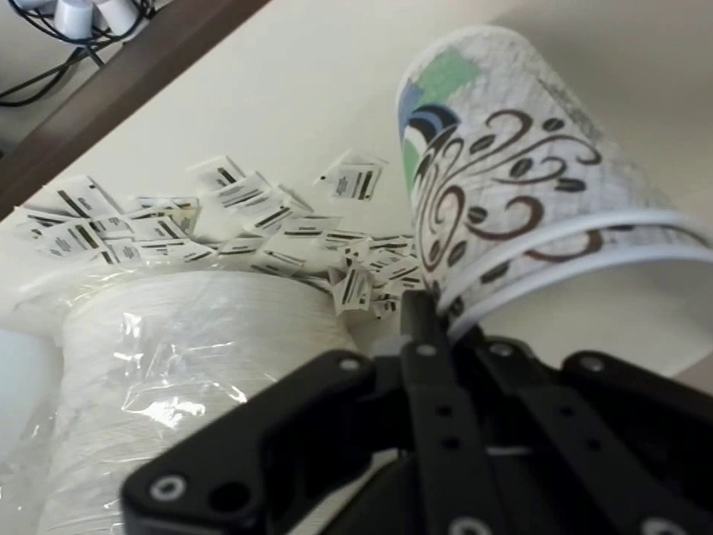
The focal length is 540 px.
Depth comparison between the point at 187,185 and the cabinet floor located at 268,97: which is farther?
The point at 187,185.
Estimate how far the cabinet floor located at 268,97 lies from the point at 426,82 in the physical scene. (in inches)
About 3.3 inches.
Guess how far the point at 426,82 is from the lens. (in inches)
About 8.2 inches.
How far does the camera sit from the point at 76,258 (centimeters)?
About 34.1 centimeters.
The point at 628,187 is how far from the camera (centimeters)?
About 14.4 centimeters.
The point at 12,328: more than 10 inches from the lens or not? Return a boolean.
True
